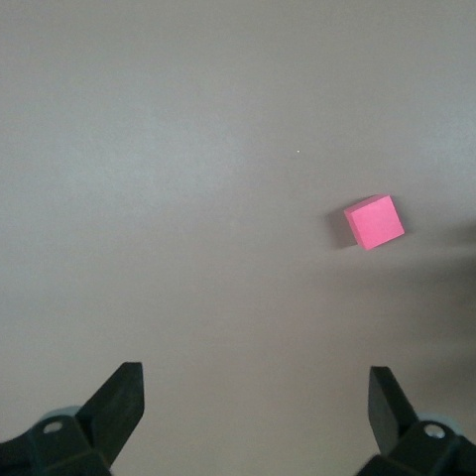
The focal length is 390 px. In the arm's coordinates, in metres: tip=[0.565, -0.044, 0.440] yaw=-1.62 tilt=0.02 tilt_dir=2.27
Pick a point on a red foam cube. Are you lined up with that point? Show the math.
Red foam cube: pixel (373, 218)
Where the gripper would land: (279, 252)
Gap right in the picture ~ 0.134 m
Gap up in the picture ~ 0.054 m
Picture right, in the arm's axes = (cos(yaw), sin(yaw)) = (cos(-1.62), sin(-1.62)) = (-0.049, -0.999)
Picture up, in the arm's axes = (-sin(yaw), cos(yaw)) = (0.999, -0.049)
Move = gap right * picture right + gap up * picture up = 0.134 * (-0.049, -0.999) + 0.054 * (0.999, -0.049) = (0.047, -0.137) m
Target = tip + move = (0.565, -0.044) + (0.047, -0.137) = (0.612, -0.181) m
Length of the move = sqrt(0.047**2 + (-0.137)**2) = 0.145 m
Lined up (within 0.02 m)? 0.145 >= 0.02, so no
